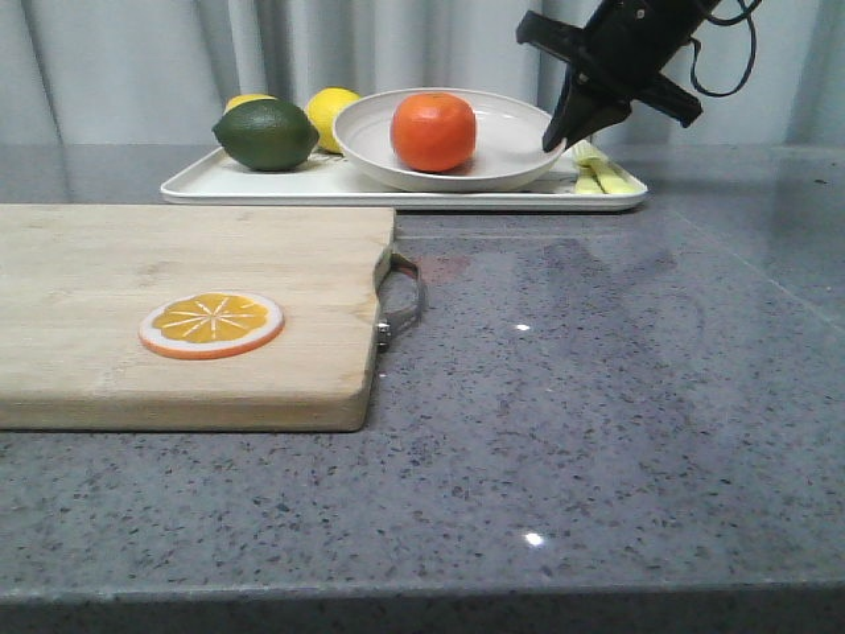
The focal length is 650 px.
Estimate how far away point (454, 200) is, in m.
0.478
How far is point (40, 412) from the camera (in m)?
0.228
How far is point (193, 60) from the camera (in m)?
0.713
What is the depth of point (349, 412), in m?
0.228
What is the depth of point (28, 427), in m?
0.230
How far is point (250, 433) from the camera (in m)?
0.230
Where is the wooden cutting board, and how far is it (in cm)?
(215, 346), 24.7 cm
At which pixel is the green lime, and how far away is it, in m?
(254, 136), 0.572 m
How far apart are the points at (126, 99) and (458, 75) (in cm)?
38.2
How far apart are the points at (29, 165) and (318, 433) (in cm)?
69.8
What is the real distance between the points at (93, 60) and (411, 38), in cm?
36.1
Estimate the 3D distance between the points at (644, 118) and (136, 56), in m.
0.583
